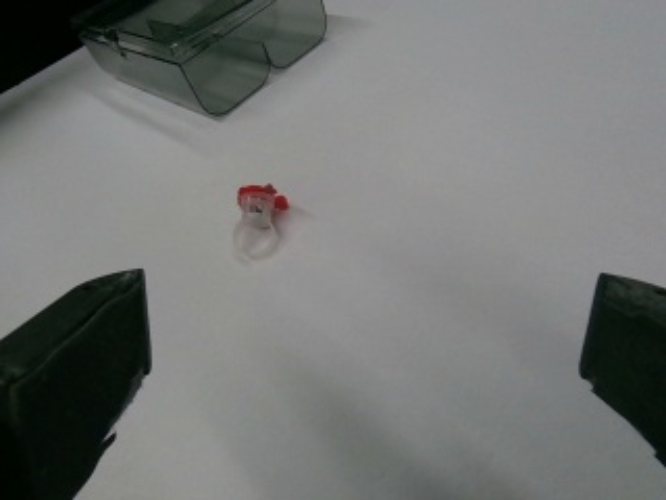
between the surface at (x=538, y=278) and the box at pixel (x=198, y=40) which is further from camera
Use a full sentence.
Of the surface at (x=538, y=278) and the box at pixel (x=198, y=40), the camera is farther from the box at pixel (x=198, y=40).
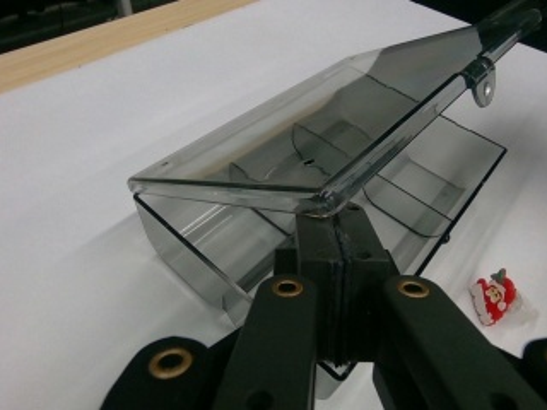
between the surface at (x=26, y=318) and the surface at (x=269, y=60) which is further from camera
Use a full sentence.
Of the surface at (x=26, y=318) and the surface at (x=269, y=60), the camera is farther from the surface at (x=269, y=60).
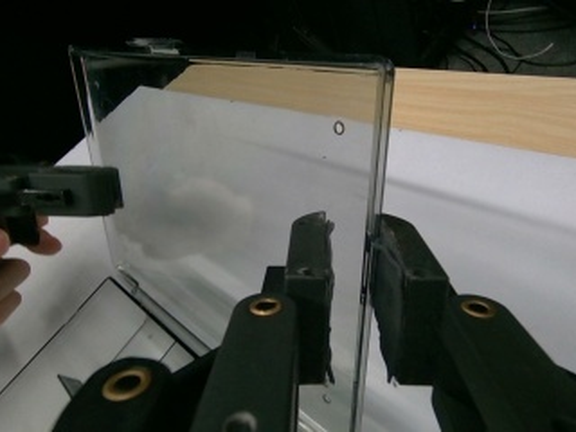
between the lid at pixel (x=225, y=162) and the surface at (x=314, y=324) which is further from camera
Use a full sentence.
Of the lid at pixel (x=225, y=162) and the surface at (x=314, y=324), the camera is farther from the lid at pixel (x=225, y=162).
